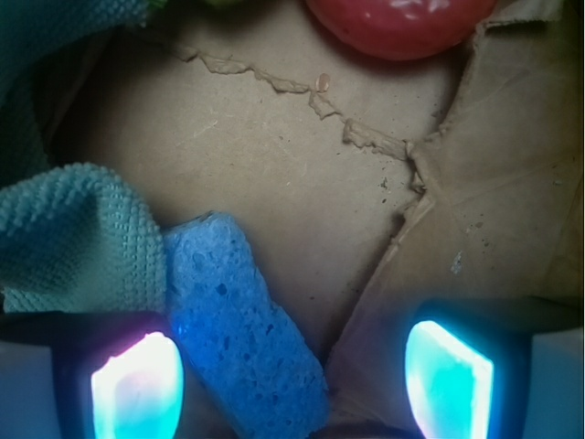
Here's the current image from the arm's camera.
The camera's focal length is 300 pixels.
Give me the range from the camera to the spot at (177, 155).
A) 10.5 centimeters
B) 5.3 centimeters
A
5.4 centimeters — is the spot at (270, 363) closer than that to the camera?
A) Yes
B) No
B
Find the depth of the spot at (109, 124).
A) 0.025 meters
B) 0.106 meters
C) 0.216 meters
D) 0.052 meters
B
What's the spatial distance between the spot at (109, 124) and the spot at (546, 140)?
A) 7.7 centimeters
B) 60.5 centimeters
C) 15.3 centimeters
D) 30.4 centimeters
C
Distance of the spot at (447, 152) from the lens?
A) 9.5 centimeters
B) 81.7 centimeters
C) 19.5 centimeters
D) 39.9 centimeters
A
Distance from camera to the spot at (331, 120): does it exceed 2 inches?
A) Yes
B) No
A
